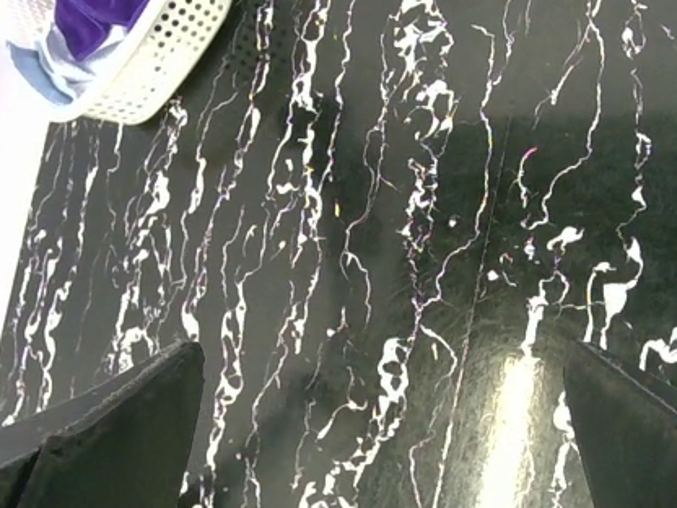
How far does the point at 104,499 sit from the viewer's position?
100mm

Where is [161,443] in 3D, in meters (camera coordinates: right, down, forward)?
(-0.034, 0.037, 0.125)

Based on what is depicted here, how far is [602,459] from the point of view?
0.119 metres

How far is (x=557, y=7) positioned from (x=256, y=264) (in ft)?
0.996

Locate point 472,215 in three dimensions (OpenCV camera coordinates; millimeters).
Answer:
(92, -26, 432)

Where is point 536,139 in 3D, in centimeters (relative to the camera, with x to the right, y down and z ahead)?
(13.0, -7.6, 41.4)

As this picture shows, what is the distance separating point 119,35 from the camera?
2.104 ft

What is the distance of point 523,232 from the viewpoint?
16.04 inches

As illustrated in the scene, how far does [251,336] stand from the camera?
0.534 meters

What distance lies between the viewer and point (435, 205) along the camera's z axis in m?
0.450

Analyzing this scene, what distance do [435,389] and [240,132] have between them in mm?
300

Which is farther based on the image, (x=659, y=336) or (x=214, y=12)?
(x=214, y=12)

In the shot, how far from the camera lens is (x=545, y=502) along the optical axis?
368 mm

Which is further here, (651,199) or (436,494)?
(436,494)

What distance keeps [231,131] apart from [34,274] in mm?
324

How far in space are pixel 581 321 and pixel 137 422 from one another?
31.8 cm

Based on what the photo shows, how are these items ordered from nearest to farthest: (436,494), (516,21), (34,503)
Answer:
(34,503) < (436,494) < (516,21)

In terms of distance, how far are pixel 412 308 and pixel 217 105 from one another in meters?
0.293

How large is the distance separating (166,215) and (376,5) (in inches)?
10.89

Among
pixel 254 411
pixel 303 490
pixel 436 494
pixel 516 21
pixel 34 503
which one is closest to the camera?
pixel 34 503

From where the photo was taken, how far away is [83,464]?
0.309 ft

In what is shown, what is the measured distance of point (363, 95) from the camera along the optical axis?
508 mm

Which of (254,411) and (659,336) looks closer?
(659,336)
